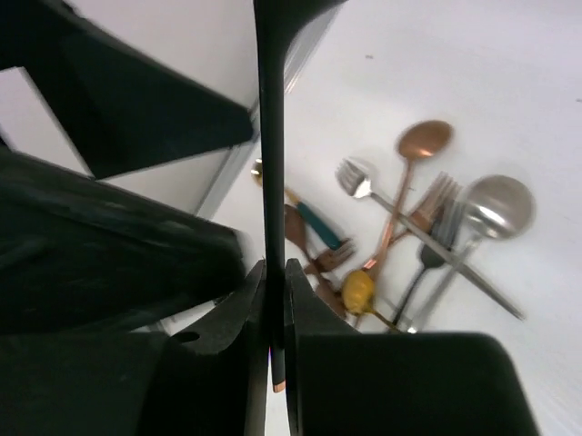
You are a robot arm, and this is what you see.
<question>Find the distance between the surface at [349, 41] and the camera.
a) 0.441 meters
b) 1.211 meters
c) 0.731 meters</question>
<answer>a</answer>
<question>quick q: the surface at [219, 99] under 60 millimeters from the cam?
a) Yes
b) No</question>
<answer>b</answer>
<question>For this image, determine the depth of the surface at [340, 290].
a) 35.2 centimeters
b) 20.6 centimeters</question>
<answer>a</answer>
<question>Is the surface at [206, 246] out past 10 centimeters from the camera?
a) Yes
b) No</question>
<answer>b</answer>
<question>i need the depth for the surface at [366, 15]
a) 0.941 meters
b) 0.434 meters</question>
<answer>b</answer>
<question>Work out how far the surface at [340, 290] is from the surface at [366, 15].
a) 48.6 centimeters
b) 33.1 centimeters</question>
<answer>b</answer>
